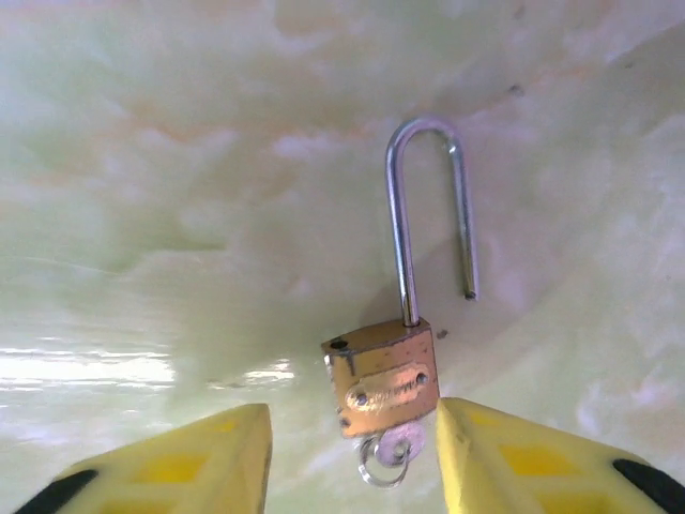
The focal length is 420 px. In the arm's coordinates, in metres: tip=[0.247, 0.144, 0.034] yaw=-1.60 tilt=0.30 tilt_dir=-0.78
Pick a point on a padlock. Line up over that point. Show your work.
Padlock: pixel (383, 375)
Where the gripper would land: (341, 388)
Gap right in the picture ≈ 0.011 m
Gap up in the picture ≈ 0.002 m
Picture right, in the arm's axes = (cos(yaw), sin(yaw)) = (cos(-1.60), sin(-1.60)) = (-0.029, -1.000)
Picture up, in the arm's axes = (-sin(yaw), cos(yaw)) = (1.000, -0.029)
Move = gap right × picture right + gap up × picture up = 0.011 × (-0.029, -1.000) + 0.002 × (1.000, -0.029) = (0.002, -0.011) m
Goal = tip + move = (0.247, 0.144) + (0.002, -0.011) = (0.249, 0.133) m
Distance to move = √(0.002² + (-0.011)²) = 0.011 m
Lined up before the move (within 0.02 m)? 0.011 < 0.02, so yes
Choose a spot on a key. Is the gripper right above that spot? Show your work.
Key: pixel (398, 441)
Where the gripper would land: (341, 388)
Gap right in the picture ≈ 0.021 m
Gap up in the picture ≈ -0.029 m
Picture right, in the arm's axes = (cos(yaw), sin(yaw)) = (cos(-1.60), sin(-1.60)) = (-0.029, -1.000)
Picture up, in the arm's axes = (-sin(yaw), cos(yaw)) = (1.000, -0.029)
Move = gap right × picture right + gap up × picture up = 0.021 × (-0.029, -1.000) + (-0.029) × (1.000, -0.029) = (-0.030, -0.020) m
Goal = tip + move = (0.247, 0.144) + (-0.030, -0.020) = (0.217, 0.124) m
Distance to move = √((-0.030)² + (-0.020)²) = 0.036 m
Lined up (within 0.02 m)? 0.036 ≥ 0.02, so no
